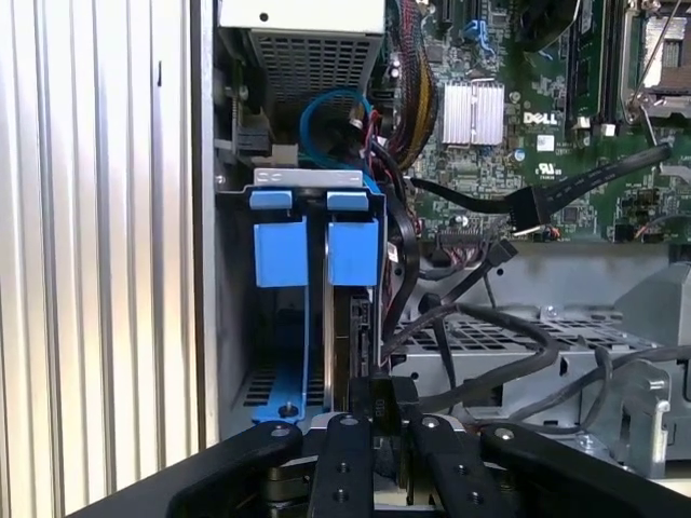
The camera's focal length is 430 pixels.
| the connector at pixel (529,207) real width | 1.3 cm |
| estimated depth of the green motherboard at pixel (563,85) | 31.3 cm |
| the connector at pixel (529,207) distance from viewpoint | 14.3 cm |
